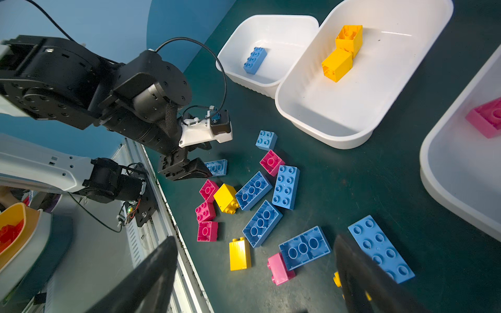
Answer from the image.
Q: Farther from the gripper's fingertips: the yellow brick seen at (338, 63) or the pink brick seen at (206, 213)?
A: The yellow brick.
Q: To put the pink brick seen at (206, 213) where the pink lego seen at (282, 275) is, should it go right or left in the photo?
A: Right.
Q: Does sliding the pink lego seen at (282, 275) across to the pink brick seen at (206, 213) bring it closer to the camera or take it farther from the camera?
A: Farther.
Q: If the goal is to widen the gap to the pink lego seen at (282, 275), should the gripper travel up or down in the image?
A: Up.
